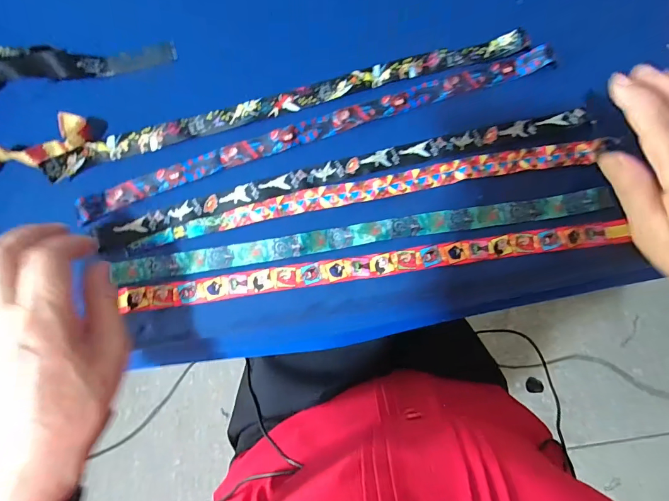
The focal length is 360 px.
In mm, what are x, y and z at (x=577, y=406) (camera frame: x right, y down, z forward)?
(690, 443, 1037)

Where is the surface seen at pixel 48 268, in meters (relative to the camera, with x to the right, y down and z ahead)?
(-0.174, 0.011, 0.222)

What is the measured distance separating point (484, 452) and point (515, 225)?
0.203 meters

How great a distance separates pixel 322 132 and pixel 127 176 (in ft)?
0.586

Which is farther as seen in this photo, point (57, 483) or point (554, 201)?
point (554, 201)

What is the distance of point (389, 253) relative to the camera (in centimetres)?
32.7

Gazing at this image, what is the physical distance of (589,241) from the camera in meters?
0.330

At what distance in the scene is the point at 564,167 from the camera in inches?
13.16

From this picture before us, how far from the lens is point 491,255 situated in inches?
12.90

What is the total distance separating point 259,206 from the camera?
325 millimetres

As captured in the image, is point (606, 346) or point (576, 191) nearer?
point (576, 191)

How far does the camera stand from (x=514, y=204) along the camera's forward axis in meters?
0.334

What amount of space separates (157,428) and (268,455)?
0.839 m

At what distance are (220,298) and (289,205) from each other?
10.2 centimetres

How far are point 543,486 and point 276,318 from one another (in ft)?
0.755

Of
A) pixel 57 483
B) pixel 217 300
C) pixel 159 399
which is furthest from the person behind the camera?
pixel 159 399

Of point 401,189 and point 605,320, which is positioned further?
point 605,320

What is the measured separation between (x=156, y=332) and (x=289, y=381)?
5.88 inches

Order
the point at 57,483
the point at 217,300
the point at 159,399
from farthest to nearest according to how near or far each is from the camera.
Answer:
the point at 159,399 → the point at 217,300 → the point at 57,483

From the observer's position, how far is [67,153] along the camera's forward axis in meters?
0.305

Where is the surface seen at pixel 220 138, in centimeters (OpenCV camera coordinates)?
(-10.3, -10.2, 33.0)

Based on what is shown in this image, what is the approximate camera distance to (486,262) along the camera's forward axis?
33.5 centimetres

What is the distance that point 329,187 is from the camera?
0.329 metres
